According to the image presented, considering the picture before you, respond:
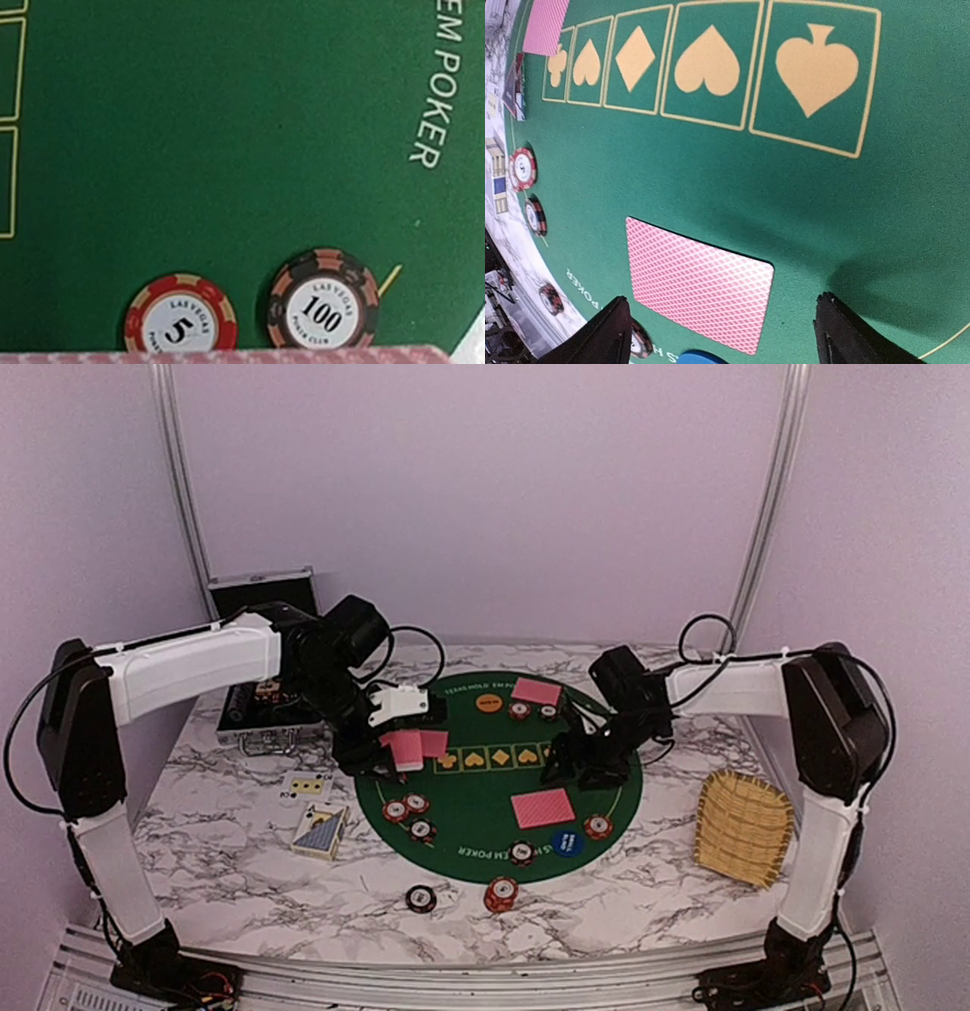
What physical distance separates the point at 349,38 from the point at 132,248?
0.113 meters

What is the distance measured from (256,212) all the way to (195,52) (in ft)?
0.211

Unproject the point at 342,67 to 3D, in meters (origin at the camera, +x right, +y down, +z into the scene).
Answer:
(0.038, -0.043, 0.212)

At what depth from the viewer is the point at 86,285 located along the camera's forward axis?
0.204m

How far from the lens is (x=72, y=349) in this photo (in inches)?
7.95

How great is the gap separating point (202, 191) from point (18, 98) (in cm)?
8.1

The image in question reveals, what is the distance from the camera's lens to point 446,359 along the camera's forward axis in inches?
2.38

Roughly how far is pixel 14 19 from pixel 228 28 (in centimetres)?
8.6

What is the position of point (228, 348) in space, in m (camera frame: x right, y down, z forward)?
(-0.005, 0.056, 0.191)

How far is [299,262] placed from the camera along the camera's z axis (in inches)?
7.92

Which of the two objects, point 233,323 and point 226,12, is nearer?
point 233,323

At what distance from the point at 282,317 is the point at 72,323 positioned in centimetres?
7.8

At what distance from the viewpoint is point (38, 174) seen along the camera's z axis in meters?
0.209

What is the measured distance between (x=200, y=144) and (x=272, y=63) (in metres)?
0.040

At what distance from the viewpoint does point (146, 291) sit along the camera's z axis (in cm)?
20.0

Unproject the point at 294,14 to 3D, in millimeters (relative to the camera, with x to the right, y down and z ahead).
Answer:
(20, -64, 215)

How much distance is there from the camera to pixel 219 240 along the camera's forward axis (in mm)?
206

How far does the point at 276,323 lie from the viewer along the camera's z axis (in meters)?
0.196

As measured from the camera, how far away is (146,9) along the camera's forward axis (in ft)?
0.706
